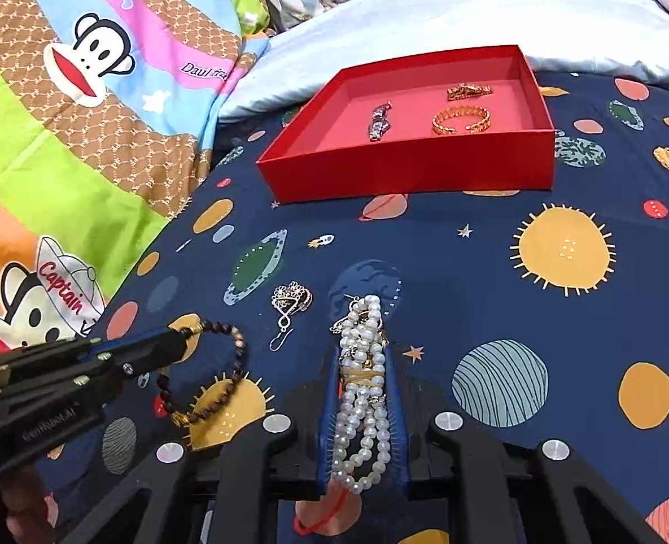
camera to pixel (348, 224) distance pls
Give it in centimetres. Digits only. -> 27.0
Tell me the distance between the camera and pixel (239, 46). Give it in centimetres. Digits only. -> 68.6
distance from camera to pixel (201, 212)? Give it in centimetres. Digits only. -> 38.9
Does pixel (179, 399) or pixel (118, 326) sit farther from the camera? -> pixel (118, 326)
